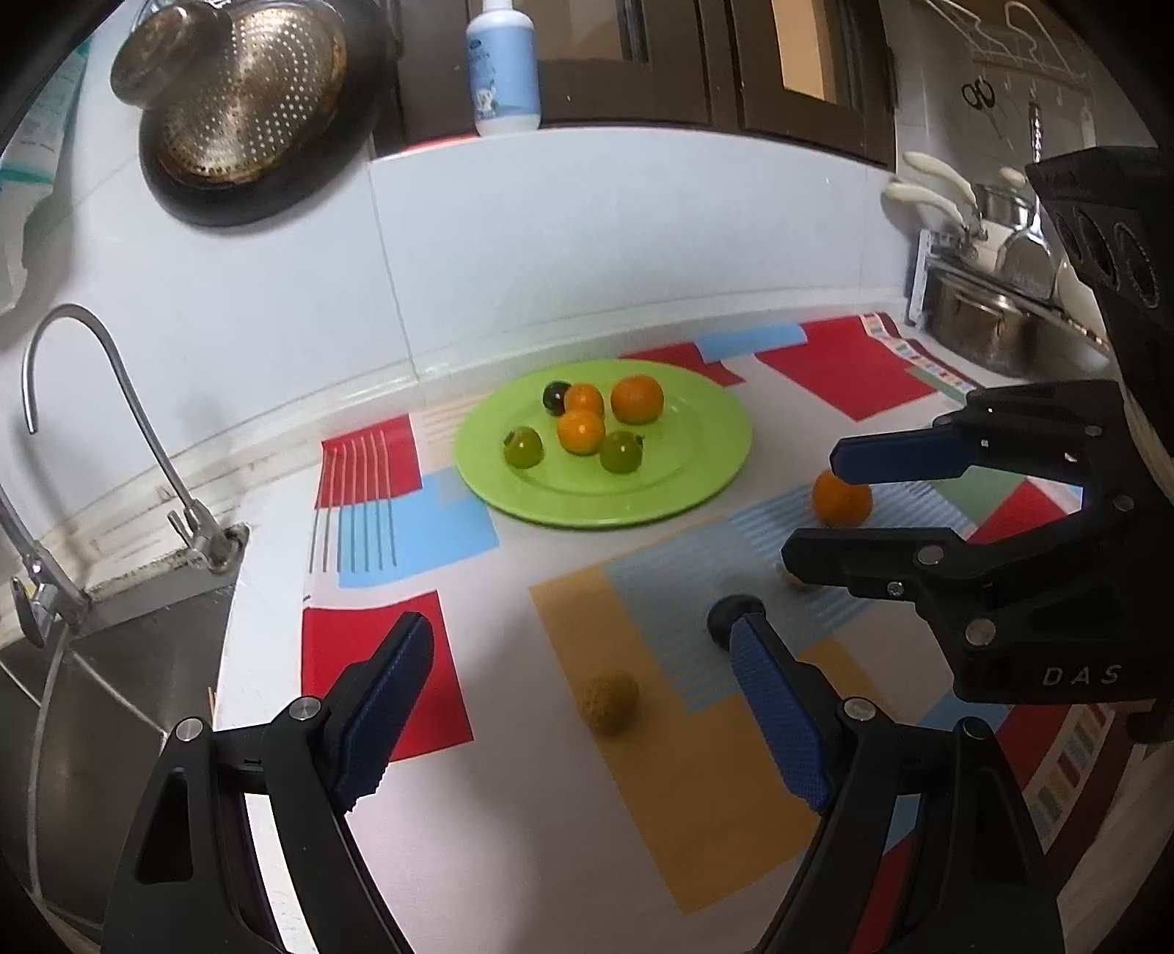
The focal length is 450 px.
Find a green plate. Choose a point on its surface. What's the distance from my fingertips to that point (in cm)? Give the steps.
Where the fingertips would meet: pixel (580, 615), depth ≈ 13.1 cm
Green plate: pixel (695, 448), depth ≈ 31.7 cm
Forward = object depth − fingertip depth = 31.7 − 13.1 = 18.6 cm
Right of the fingertips ≈ 8.2 cm
Down from the fingertips ≈ -7.0 cm
Total distance = √(forward² + right² + down²) = √(18.6² + 8.2² + (-7.0)²) = 21.5 cm
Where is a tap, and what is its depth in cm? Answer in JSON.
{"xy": [213, 548], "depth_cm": 29.2}
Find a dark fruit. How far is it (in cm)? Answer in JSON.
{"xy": [556, 392], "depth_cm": 35.3}
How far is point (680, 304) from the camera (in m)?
0.437
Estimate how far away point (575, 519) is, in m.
0.255
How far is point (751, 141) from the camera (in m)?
0.340
